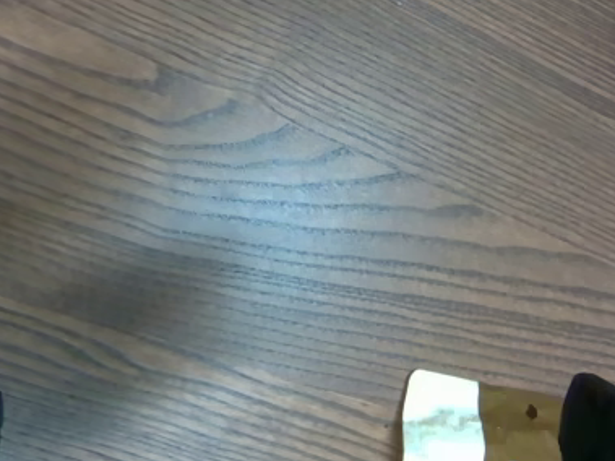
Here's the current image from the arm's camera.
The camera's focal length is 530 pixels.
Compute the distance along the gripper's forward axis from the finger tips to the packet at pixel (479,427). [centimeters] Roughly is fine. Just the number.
13
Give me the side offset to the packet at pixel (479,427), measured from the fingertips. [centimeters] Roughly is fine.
right 11
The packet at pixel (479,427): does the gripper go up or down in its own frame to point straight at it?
down
